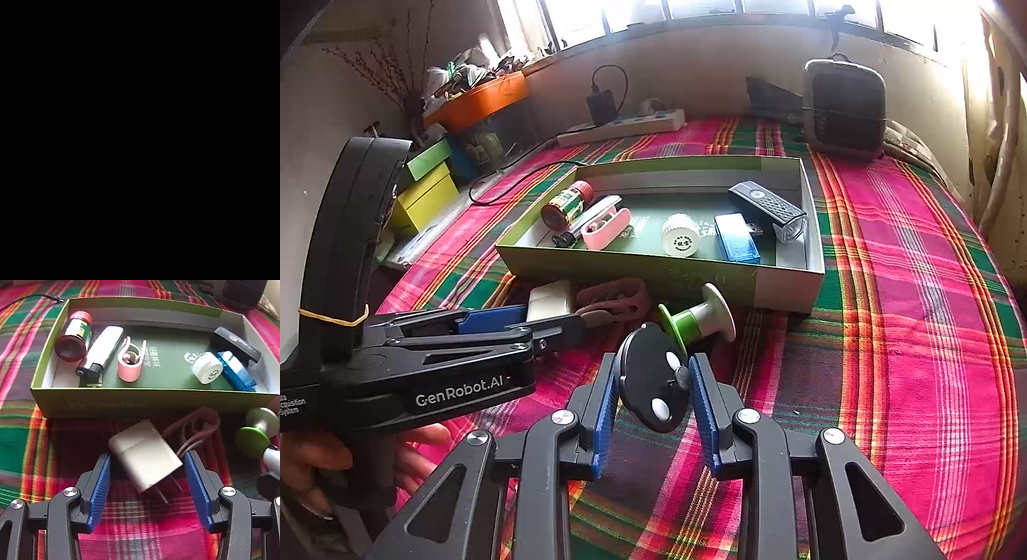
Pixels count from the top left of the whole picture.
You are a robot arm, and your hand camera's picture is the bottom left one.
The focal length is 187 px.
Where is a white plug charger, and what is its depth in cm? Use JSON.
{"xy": [145, 456], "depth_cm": 11.3}
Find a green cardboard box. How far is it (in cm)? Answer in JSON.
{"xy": [163, 400], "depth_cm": 12.9}
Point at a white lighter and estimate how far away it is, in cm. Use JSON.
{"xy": [102, 353], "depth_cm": 16.6}
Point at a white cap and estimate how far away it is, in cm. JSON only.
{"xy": [207, 368], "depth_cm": 15.9}
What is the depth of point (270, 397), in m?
0.146
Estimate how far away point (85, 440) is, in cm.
13.2
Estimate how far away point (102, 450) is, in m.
0.130
